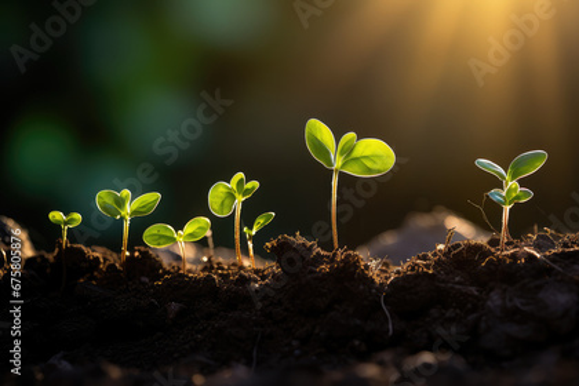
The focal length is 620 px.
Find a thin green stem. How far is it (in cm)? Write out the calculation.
Position in the image: (334, 210)
Opposite edges: (334, 170), (334, 248)
Apparent span = 248 - 170 = 78 px
Real span: about 2.7 cm
Depth = focal length * real span / apparent span = 620 * 2.7 / 78 = 21.5 cm
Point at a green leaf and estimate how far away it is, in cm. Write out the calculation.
Position in the image: (368, 159)
Opposite edges: (342, 164), (393, 152)
Apparent span = sqrt((393 - 342)^2 + (164 - 152)^2) = 52 px
Real span: about 1.8 cm
Depth = focal length * real span / apparent span = 620 * 1.8 / 52 = 21.5 cm
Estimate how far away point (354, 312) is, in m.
0.18
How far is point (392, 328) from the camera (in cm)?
17.3
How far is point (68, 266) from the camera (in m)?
0.23
